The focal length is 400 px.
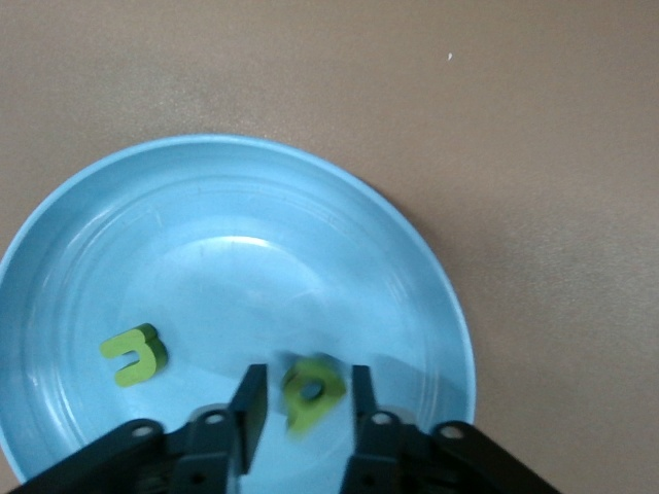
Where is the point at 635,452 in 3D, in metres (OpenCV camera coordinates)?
(0.137, 0.091, 0.180)

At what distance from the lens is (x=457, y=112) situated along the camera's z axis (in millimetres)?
163

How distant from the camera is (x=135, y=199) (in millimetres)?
163

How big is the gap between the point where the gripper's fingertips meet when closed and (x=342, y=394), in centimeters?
1.5

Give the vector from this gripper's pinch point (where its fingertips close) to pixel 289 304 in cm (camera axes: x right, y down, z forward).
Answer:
(-0.8, -3.9, 0.9)

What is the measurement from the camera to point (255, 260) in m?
0.171

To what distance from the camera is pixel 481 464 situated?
0.315 feet

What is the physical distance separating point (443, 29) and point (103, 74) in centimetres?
14.3

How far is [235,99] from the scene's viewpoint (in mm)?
167

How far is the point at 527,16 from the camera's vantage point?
0.156 m

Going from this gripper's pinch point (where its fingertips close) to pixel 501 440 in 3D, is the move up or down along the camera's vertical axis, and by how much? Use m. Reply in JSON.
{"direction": "down", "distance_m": 0.025}

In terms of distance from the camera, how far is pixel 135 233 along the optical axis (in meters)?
0.170

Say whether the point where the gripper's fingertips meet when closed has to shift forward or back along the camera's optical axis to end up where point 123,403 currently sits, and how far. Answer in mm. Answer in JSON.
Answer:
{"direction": "forward", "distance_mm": 20}

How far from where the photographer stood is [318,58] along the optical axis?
163 millimetres

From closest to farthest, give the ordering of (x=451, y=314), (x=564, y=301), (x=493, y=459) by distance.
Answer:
(x=493, y=459) < (x=451, y=314) < (x=564, y=301)

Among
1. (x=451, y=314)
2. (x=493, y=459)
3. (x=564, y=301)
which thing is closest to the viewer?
(x=493, y=459)

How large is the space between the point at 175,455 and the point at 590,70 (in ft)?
0.655

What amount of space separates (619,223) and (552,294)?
0.040 meters

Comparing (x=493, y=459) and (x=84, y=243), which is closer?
(x=493, y=459)

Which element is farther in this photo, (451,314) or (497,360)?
(497,360)

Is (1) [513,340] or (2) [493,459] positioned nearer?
(2) [493,459]

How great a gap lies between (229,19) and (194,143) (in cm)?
5.8

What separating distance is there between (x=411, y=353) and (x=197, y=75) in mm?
148

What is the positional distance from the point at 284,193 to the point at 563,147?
0.379 ft

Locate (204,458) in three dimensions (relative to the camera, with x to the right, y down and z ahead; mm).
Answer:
(-30, 48, 92)

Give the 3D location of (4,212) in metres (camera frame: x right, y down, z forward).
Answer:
(-0.150, -0.018, 0.181)

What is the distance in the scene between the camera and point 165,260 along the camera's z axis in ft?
0.570
